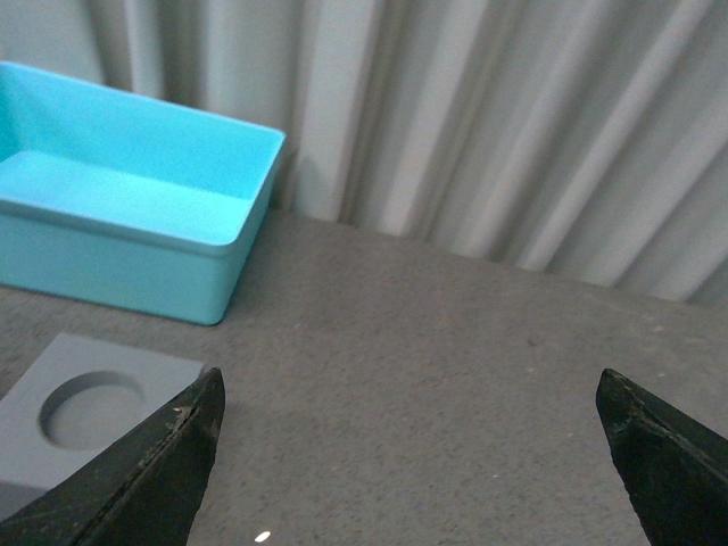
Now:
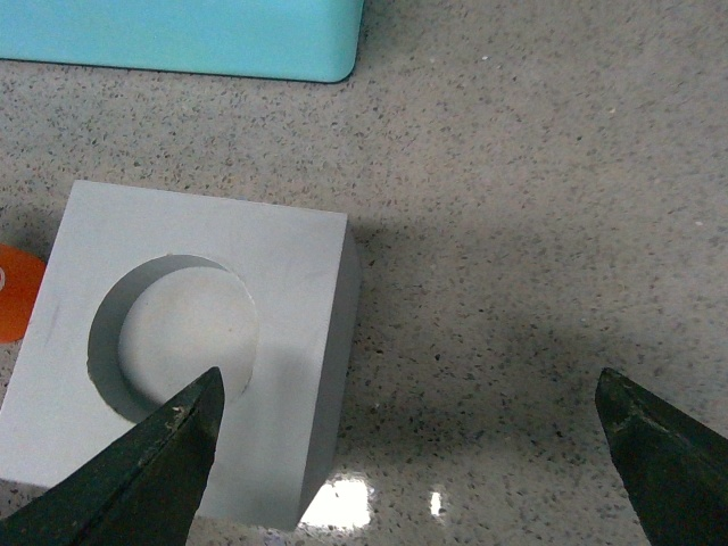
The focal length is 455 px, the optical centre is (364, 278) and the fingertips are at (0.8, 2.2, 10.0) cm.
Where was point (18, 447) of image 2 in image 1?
out of view
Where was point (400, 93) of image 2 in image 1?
[246, 336]
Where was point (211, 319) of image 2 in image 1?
[112, 412]
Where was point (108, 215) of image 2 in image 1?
[71, 351]
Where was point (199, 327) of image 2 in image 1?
[104, 415]
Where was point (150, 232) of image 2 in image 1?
[94, 360]
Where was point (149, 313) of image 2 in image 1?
[75, 406]
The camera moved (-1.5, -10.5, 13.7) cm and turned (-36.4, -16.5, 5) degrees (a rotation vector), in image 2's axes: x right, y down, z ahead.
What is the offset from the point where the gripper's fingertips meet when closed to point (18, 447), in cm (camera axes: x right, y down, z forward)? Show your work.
Same point in image 1: out of view, so can't triangulate
Depth ~ 12.3 cm
Right of the camera = (x - centre x) * depth / focal length = (18 - 364) * 12.3 / 455 = -9.4 cm
Down from the camera = (y - centre y) * depth / focal length = (447 - 278) * 12.3 / 455 = 4.6 cm
From the fingertips = (right, down, depth) - fingertips = (-9.4, 4.6, 12.3) - (0.8, 2.2, 10.0) = (-10.2, 2.4, 2.3) cm
Is that point where the fingertips would close? no
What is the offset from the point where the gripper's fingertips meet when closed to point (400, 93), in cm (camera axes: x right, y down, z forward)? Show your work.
Same point in image 1: (246, 336)
Lens distortion: small
Corrected for the turn = (246, 336) rotated by (36.4, 16.5, -5) degrees = (370, 31)
Disparity in y = 31 - 93 = -62 px
Pixels from centre = 31 - 278 = -247 px
Depth = (focal length * move down - pixels from centre * move ahead) / disparity = (455 * (-10.5) - (-247) * 13.7) / (-62) = (-4777.5 - (-3383.9)) / (-62) = -1393.6 / (-62) = 22.5 cm
Right of the camera = (x - centre x) * depth / focal length = (400 - 364) * 22.5 / 455 = 1.8 cm
Down from the camera = (y - centre y) * depth / focal length = (93 - 278) * 22.5 / 455 = -9.1 cm
From the fingertips = (right, down, depth) - fingertips = (1.8, -9.1, 22.5) - (0.8, 2.2, 10.0) = (1.0, -11.3, 12.5) cm
Is that point where the fingertips would close? no
